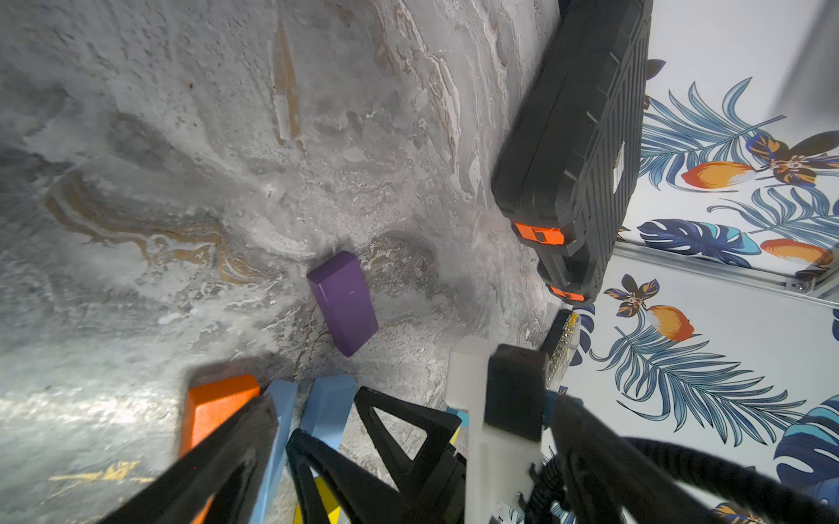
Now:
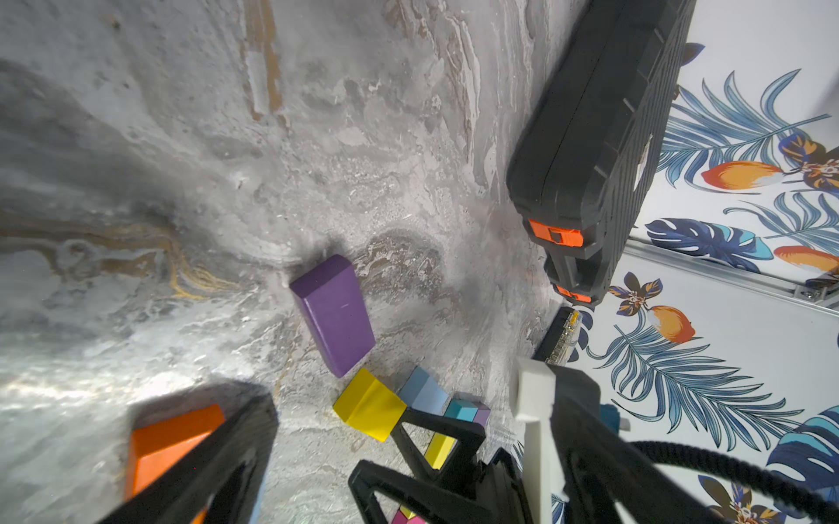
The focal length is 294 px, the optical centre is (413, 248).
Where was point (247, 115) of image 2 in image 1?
[275, 142]
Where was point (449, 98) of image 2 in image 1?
[434, 120]
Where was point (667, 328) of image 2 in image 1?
[667, 326]
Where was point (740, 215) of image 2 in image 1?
[723, 213]
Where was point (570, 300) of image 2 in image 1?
[566, 301]
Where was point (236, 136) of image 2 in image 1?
[267, 157]
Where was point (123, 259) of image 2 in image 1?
[188, 250]
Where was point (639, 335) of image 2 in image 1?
[639, 335]
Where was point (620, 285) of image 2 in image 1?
[618, 288]
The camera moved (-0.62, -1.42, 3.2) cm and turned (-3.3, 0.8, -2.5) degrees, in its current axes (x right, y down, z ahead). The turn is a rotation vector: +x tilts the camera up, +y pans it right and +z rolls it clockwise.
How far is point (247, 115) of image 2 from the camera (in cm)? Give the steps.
In image 1: (275, 142)
Lens distortion: small, but non-square pixels can throw off triangulation
Depth by eye ≈ 10.8 cm
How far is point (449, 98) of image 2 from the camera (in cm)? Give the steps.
In image 1: (434, 120)
Lens distortion: small, but non-square pixels can throw off triangulation
Depth by eye ≈ 18.6 cm
